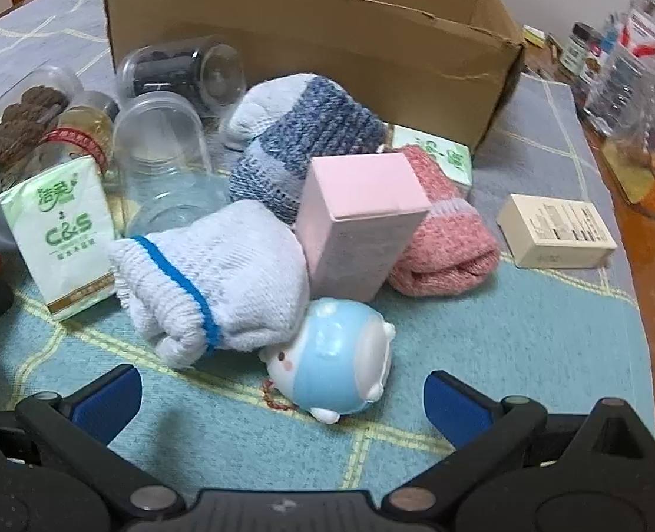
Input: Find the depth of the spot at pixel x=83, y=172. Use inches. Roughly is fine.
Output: about 7 inches
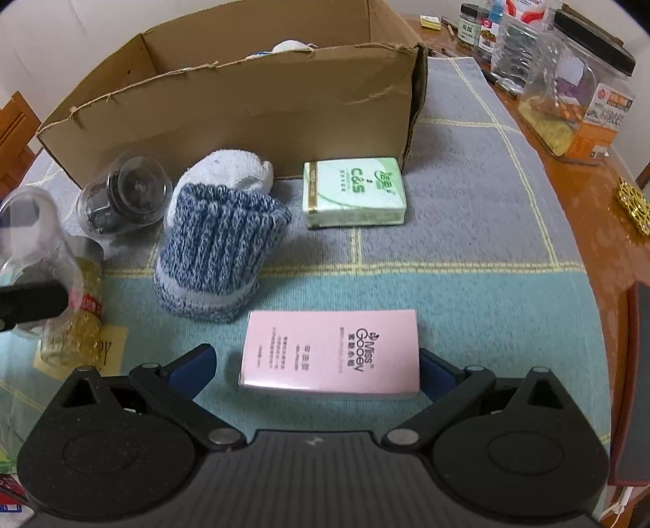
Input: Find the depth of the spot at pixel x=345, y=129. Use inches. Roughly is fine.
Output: about 7 inches
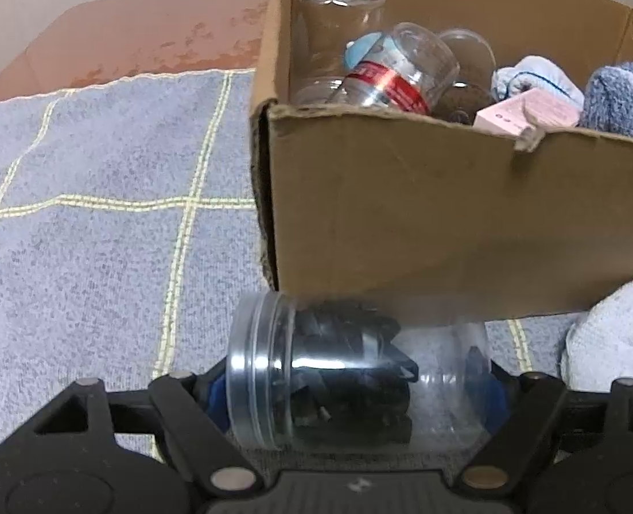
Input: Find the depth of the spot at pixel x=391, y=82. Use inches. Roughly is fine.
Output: about 7 inches
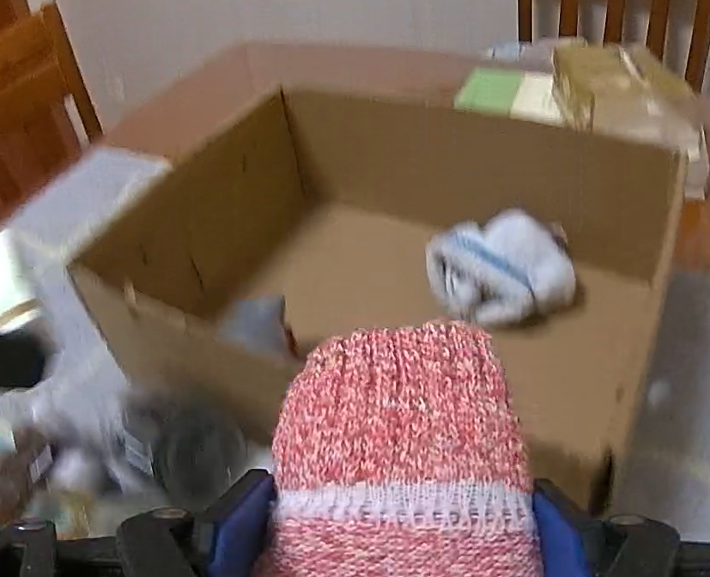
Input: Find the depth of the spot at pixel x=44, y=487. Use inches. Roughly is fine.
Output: about 13 inches
